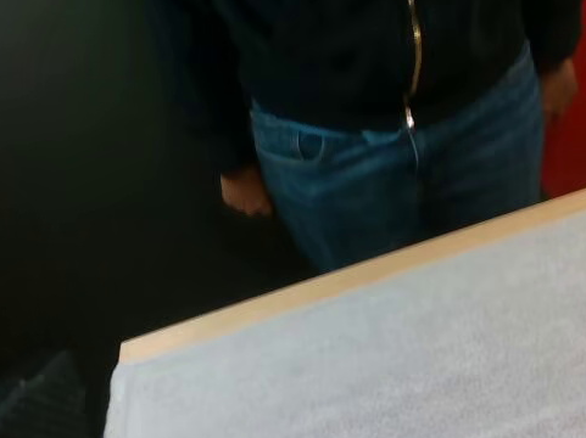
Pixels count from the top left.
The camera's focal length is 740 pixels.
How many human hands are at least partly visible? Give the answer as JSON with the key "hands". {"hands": 2}
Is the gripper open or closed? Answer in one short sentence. I can't tell, because the gripper can't be clearly seen in the photo.
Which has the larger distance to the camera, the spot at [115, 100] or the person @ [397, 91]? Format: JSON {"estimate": "spot at [115, 100]"}
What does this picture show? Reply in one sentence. Someone in blue jeans and a dark zip-up top, with their head out of frame, stands behind a pale, wood-edged surface.
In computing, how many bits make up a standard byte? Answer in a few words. Eight bits
